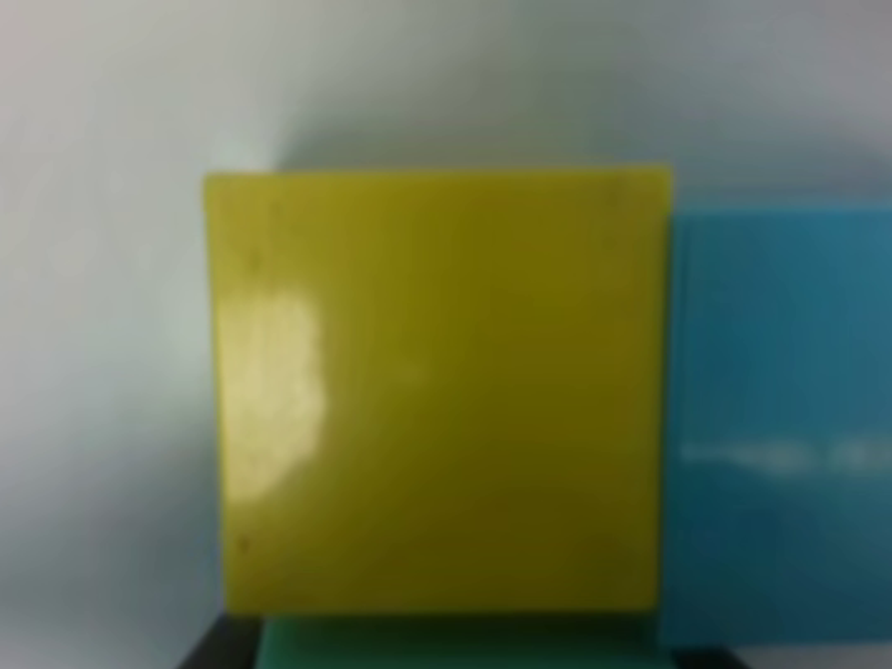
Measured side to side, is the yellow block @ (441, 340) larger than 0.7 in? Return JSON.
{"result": true}
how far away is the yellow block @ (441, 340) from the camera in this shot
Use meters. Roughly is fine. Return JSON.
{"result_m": 0.09}
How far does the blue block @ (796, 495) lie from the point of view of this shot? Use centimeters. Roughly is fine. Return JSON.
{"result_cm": 9}
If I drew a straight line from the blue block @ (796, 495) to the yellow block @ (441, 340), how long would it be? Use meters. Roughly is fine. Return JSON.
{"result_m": 0.03}
